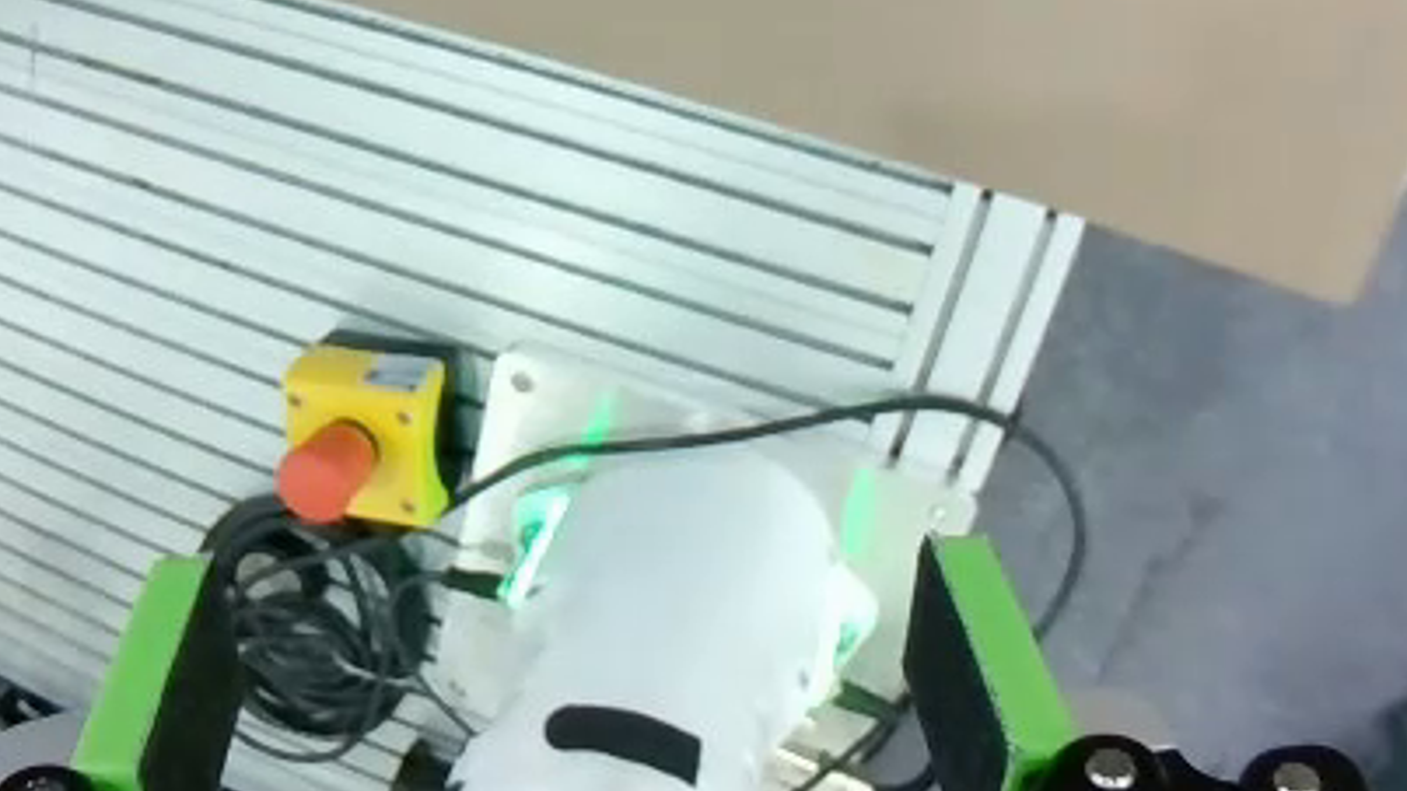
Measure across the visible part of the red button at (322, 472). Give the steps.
Actual size ≈ 4.8 cm
Edges: (298, 511), (353, 426)
Size in pixels = √((353 - 298)² + (511 - 426)²) = 101 px
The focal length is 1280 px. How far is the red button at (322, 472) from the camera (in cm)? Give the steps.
Depth = focal length × actual size / size in pixels = 1280 × 4.8 / 101 = 60.8 cm
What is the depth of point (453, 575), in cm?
61.4
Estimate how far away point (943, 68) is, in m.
0.387
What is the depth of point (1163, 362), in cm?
127.3
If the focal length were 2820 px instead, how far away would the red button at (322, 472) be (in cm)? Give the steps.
Depth = focal length × actual size / size in pixels = 2820 × 4.8 / 101 = 134.0 cm
